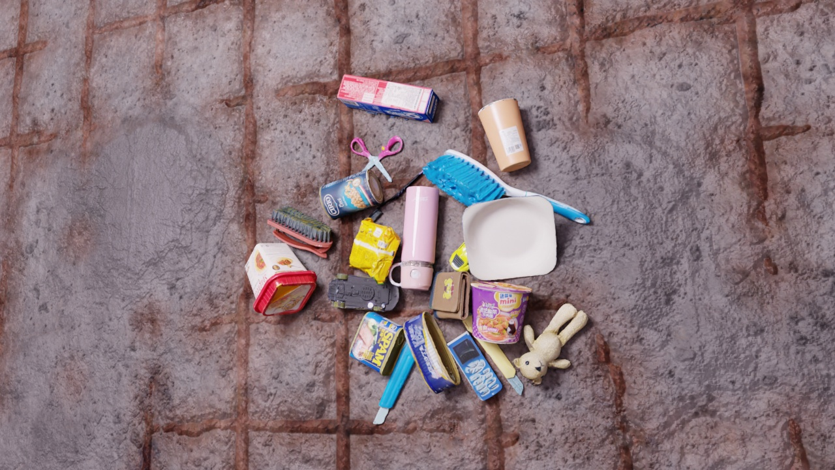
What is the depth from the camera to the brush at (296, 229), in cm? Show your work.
Edge pixels: (271, 217), (331, 246)
True span across the line of sight ≈ 14.1 cm
Span in the image = √((331 − 271)² + (246 − 217)²) = 67 px
Focal length ≈ 600 px
Distance = focal length × true span ÷ span in the image = 600 × 14.1 ÷ 67 = 126.3 cm
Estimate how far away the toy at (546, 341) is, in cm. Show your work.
Edge pixels: (567, 303), (535, 385)
True span across the line of sight ≈ 15.4 cm
Span in the image = √((567 − 535)² + (385 − 303)²) = 88 px
Distance = focal length × true span ÷ span in the image = 600 × 15.4 ÷ 88 = 105.0 cm
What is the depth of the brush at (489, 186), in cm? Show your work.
Edge pixels: (444, 152), (589, 223)
True span across the line of sight ≈ 30.2 cm
Span in the image = √((589 − 444)² + (223 − 152)²) = 161 px
Distance = focal length × true span ÷ span in the image = 600 × 30.2 ÷ 161 = 112.5 cm
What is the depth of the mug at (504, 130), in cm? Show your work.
Edge pixels: (495, 101), (517, 170)
True span across the line of sight ≈ 13.7 cm
Span in the image = √((517 − 495)² + (170 − 101)²) = 72 px
Distance = focal length × true span ÷ span in the image = 600 × 13.7 ÷ 72 = 114.2 cm
